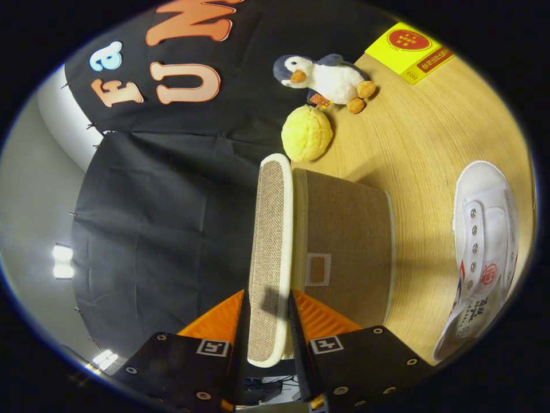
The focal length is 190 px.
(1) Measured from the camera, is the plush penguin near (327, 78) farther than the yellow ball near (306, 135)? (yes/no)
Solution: No
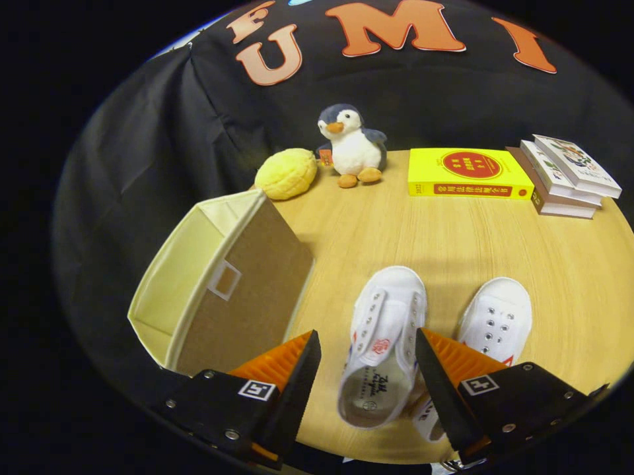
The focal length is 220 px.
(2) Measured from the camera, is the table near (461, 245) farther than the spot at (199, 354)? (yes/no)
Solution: Yes
